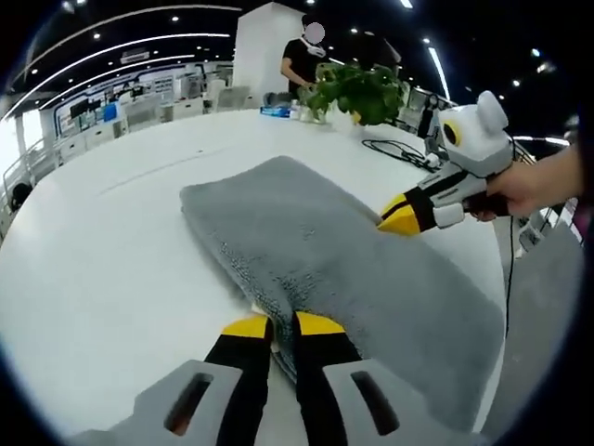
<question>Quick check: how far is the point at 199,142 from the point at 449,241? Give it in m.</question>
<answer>roughly 0.547 metres</answer>
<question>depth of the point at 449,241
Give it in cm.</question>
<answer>roughly 22.1 centimetres</answer>
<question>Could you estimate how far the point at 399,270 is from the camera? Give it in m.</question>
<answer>roughly 0.154 metres</answer>
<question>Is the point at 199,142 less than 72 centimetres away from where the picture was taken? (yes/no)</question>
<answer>yes</answer>
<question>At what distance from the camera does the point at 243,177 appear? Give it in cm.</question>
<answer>roughly 23.5 centimetres</answer>
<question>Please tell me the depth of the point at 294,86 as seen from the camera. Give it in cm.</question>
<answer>roughly 128.0 centimetres</answer>
